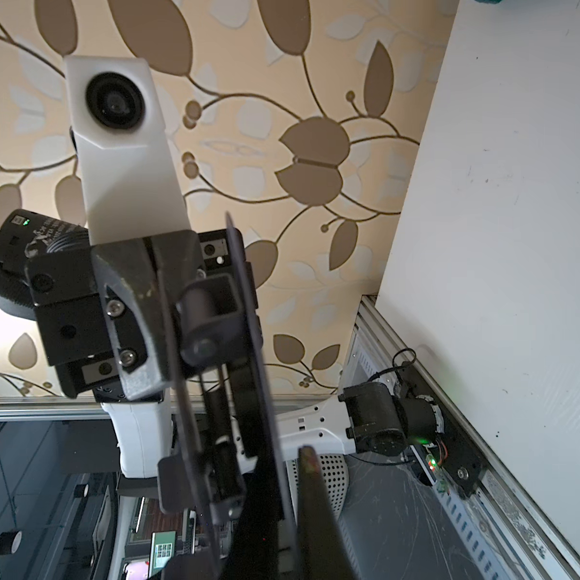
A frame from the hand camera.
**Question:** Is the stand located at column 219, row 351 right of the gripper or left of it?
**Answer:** left

